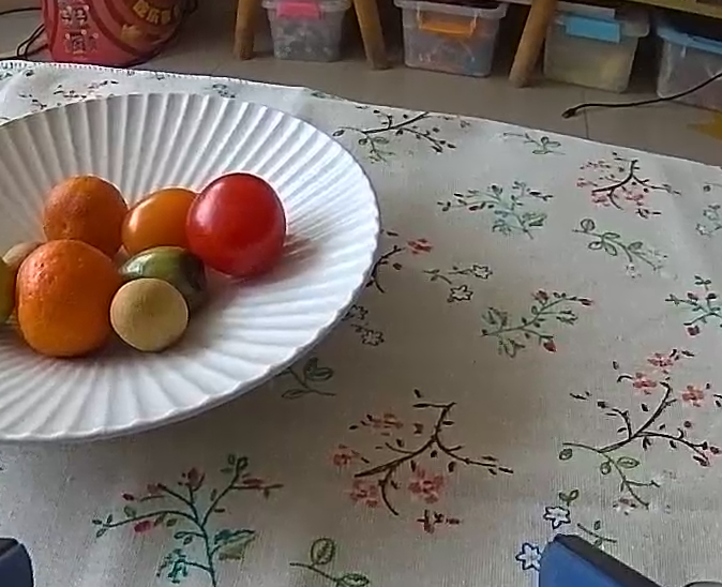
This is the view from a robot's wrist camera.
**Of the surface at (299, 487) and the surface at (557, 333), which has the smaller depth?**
Should be the surface at (299, 487).

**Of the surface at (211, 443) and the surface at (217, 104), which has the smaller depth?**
Should be the surface at (211, 443).

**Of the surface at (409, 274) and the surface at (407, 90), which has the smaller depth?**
Should be the surface at (409, 274).

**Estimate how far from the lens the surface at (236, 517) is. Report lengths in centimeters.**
That's 23.1 centimeters.

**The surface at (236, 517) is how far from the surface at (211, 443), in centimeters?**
roughly 3.1 centimeters

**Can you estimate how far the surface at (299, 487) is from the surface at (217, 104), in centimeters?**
Looks like 19.3 centimeters.

